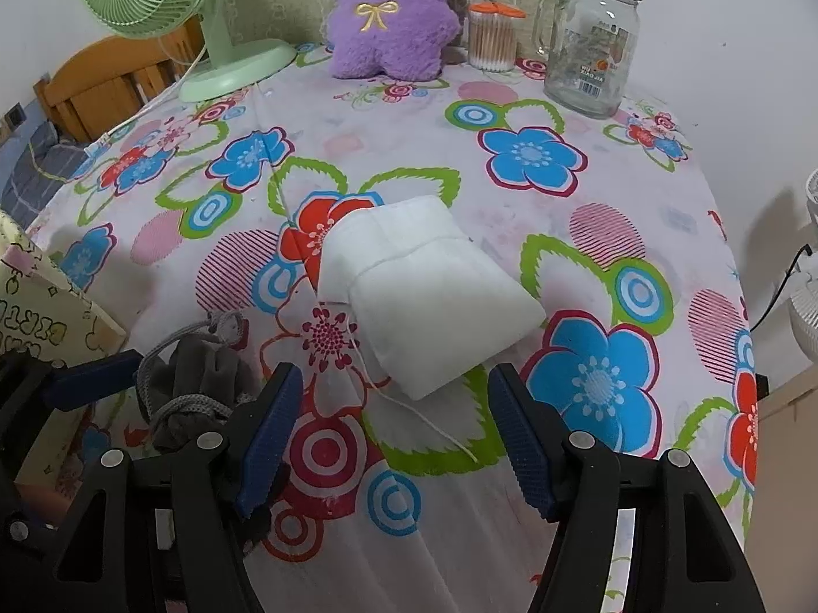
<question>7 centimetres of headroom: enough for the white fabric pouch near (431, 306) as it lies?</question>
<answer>yep</answer>
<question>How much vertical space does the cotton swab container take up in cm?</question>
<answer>8 centimetres</answer>
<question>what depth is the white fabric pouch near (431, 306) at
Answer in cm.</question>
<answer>14 centimetres</answer>
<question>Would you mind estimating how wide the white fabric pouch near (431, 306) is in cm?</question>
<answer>9 centimetres</answer>
